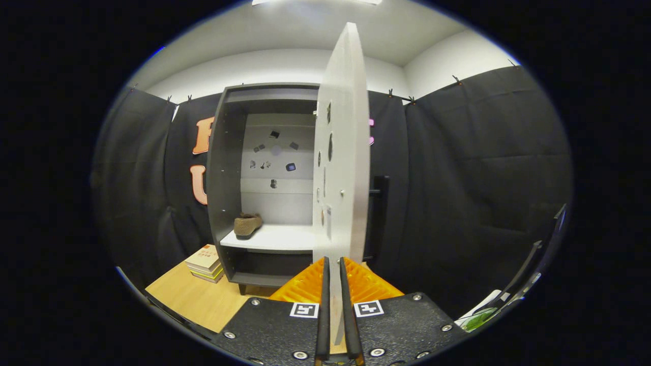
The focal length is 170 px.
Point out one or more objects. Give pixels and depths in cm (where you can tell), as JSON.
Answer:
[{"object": "shoe", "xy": [247, 224], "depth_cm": 49.5}, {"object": "door", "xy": [342, 168]}]

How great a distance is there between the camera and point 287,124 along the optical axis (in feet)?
2.34

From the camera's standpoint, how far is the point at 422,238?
0.93m

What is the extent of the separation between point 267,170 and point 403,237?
986 millimetres

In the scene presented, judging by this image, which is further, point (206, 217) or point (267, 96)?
point (206, 217)

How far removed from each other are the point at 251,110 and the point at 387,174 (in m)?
0.86

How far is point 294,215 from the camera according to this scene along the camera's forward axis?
0.75 m

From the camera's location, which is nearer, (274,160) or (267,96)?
(267,96)

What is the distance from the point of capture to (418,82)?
101.4cm

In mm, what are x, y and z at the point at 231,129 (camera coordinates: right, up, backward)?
(-384, 266, -524)

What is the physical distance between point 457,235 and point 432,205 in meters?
0.28

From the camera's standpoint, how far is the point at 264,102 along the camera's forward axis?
1.627ft

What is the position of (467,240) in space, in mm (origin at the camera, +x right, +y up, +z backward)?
(742, -316, -625)

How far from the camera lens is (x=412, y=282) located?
0.91 m

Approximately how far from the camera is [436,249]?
0.82 meters

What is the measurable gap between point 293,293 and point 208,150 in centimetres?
52.3

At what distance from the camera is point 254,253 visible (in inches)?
27.05

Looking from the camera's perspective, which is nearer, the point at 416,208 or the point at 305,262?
the point at 305,262
